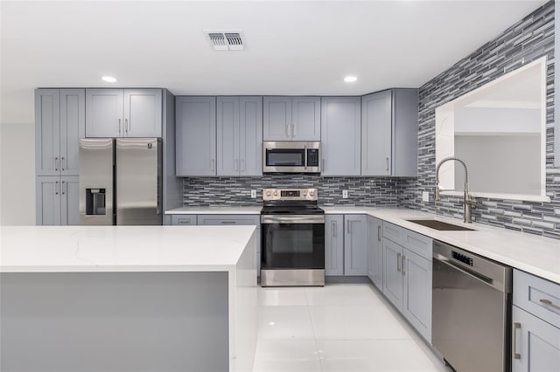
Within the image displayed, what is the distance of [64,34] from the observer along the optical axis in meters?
2.16

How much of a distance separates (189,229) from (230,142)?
1.90m

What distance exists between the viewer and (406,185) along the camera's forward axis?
3814 mm

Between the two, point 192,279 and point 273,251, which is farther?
point 273,251

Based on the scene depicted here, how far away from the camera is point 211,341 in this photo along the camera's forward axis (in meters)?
1.47

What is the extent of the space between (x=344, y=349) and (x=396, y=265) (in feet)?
2.93

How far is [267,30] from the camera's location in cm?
209

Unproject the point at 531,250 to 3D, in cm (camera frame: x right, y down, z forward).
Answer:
(127, 32, 151)

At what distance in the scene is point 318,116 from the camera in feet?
12.3

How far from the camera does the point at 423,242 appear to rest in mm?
2139

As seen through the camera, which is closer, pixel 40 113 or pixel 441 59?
pixel 441 59

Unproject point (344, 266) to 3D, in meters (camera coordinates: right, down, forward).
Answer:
(0.76, 0.96, 3.55)

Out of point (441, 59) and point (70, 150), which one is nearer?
point (441, 59)

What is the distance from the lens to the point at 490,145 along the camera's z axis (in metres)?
2.47

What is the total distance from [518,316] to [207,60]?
106 inches

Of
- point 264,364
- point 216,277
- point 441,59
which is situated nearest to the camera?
point 216,277

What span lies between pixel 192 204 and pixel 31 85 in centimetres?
221

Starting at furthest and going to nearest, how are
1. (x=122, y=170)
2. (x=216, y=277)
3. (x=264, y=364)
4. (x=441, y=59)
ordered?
(x=122, y=170) > (x=441, y=59) > (x=264, y=364) > (x=216, y=277)

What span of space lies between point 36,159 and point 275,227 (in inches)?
112

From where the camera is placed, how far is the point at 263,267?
344 cm

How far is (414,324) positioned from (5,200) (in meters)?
6.74

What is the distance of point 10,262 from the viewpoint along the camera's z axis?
1183mm

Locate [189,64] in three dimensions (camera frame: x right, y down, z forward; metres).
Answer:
(-0.82, -1.10, 2.70)
